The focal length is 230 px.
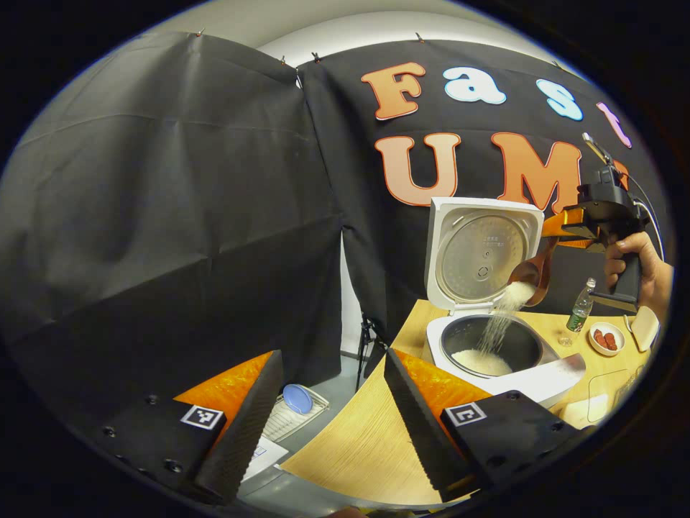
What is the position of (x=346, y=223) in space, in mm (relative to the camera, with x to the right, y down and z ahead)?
(10, -193, 1083)

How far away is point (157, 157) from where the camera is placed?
33.0cm

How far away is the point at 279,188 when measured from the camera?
704 mm

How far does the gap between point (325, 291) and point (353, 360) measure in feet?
2.830

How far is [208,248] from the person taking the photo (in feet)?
1.524

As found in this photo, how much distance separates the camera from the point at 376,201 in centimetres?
101.0

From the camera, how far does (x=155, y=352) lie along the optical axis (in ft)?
1.110

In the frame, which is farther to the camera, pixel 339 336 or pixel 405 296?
pixel 339 336

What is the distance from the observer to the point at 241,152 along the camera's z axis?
22.09 inches

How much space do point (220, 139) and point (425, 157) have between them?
27.90 inches

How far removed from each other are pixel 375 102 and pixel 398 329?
4.236 ft

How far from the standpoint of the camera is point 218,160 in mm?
489

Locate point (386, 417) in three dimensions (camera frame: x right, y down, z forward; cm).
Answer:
(8.8, 34.8, 34.2)

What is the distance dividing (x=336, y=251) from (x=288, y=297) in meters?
0.360

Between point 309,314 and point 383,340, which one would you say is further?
point 383,340

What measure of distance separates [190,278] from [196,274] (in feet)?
0.062

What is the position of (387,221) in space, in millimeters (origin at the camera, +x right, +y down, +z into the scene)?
(192, -193, 1015)

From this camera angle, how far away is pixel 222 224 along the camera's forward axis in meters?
0.504

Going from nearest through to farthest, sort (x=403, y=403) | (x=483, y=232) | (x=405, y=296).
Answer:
1. (x=403, y=403)
2. (x=483, y=232)
3. (x=405, y=296)

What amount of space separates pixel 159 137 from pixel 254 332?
0.677m

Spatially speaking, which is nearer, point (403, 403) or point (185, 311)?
point (403, 403)

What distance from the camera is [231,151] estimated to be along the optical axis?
1.727ft

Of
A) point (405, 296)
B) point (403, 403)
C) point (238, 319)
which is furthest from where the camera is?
point (405, 296)
